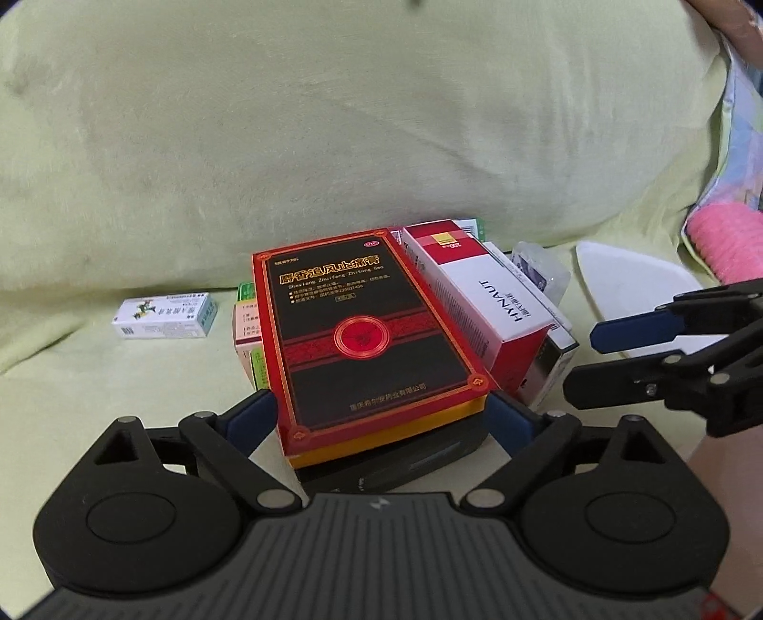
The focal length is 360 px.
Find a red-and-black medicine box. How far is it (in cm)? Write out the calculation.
Location: (362, 334)
Opposite edges: (266, 363), (449, 319)
Size in pixels = √((449 - 266)² + (363 - 319)²) = 188 px
Actual size ≈ 10.7 cm
Distance from the camera = focal length × actual size / size in pixels = 360 × 10.7 / 188 = 20.5 cm
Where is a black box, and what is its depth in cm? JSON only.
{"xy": [410, 460], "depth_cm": 19.4}
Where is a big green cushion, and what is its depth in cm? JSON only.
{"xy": [334, 143], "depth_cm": 25.6}
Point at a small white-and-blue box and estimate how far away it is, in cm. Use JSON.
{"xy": [164, 317], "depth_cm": 30.9}
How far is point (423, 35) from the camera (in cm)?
20.8
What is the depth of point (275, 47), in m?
0.191
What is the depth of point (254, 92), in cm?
21.1
